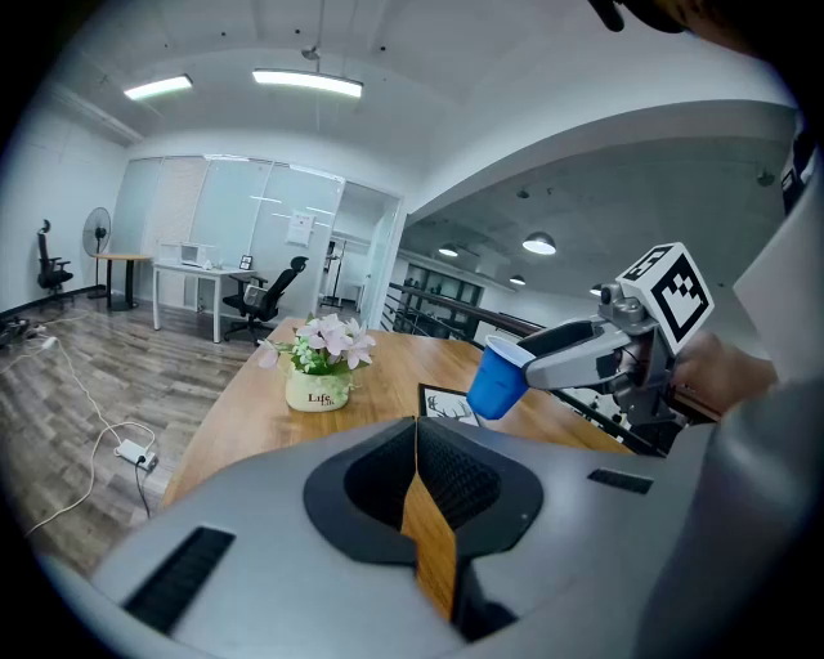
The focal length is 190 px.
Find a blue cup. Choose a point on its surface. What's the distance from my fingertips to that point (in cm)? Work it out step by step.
Where the fingertips would meet: at (426, 414), depth: about 11.0 cm
Blue cup: at (498, 385), depth: about 17.2 cm
Forward = object depth - fingertip depth = 17.2 - 11.0 = 6.2 cm
Right of the fingertips: about 7.4 cm
Down from the fingertips: about 0.4 cm
Total distance = sqrt(forward^2 + right^2 + down^2) = sqrt(6.2^2 + 7.4^2 + 0.4^2) = 9.7 cm
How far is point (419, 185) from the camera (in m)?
2.855
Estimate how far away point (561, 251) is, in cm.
392.2
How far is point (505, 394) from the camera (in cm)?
17.1
